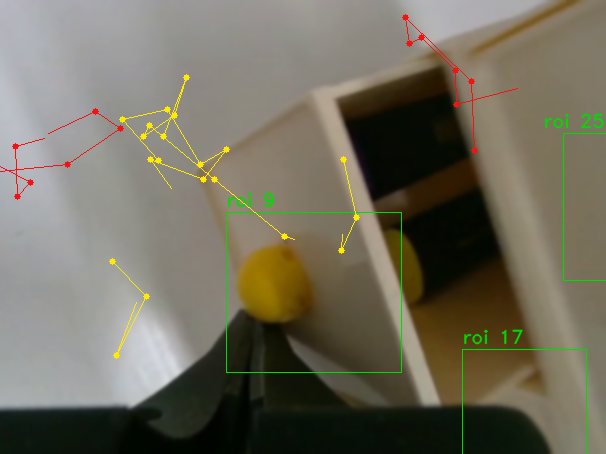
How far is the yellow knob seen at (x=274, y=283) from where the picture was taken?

Approximately 13 centimeters.

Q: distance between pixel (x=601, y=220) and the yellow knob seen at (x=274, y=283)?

Roughly 7 centimeters.

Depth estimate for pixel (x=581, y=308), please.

Its depth is about 10 centimeters.

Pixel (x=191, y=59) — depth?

Looks like 24 centimeters.

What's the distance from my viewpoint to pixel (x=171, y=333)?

Roughly 23 centimeters from the viewpoint.

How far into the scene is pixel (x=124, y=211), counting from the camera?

About 22 centimeters.

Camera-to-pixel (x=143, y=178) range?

22 centimeters or so.

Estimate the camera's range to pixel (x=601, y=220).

That's 9 centimeters.

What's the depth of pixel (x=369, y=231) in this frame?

Approximately 10 centimeters.

